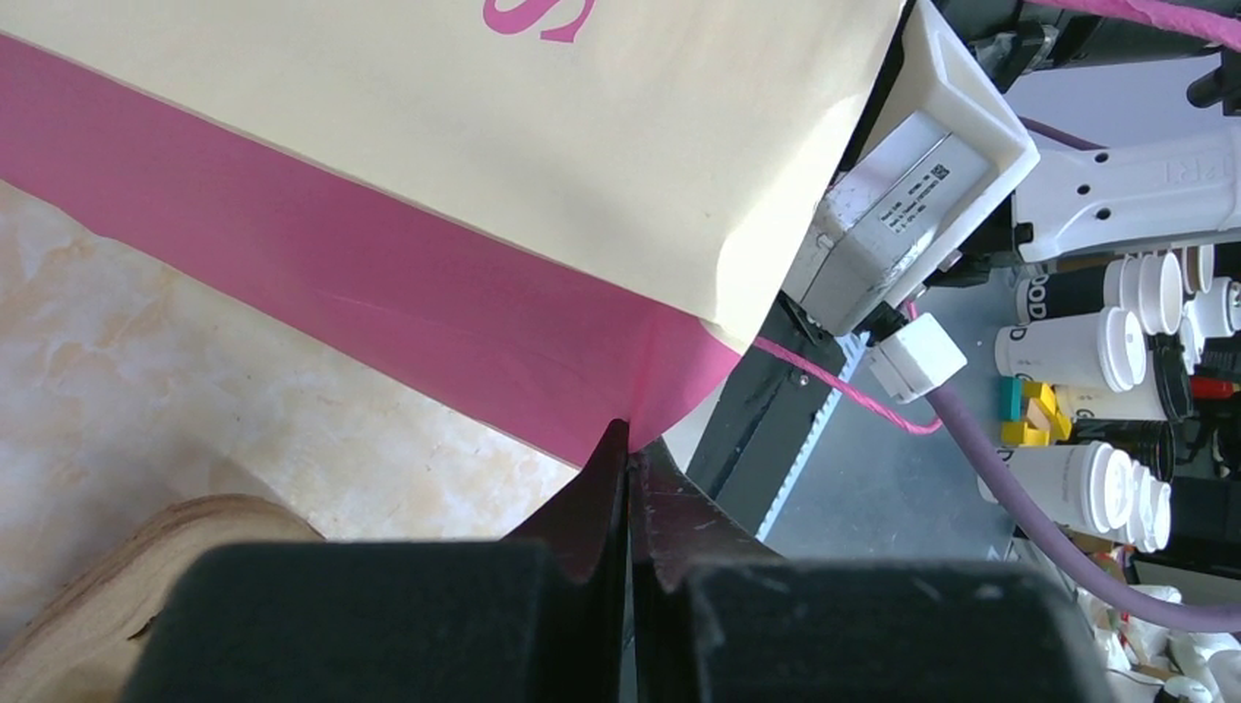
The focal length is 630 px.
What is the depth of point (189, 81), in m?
0.11
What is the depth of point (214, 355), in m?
0.27
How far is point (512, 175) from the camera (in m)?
0.10
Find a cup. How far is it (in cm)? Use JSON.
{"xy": [1083, 350], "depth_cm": 65.6}
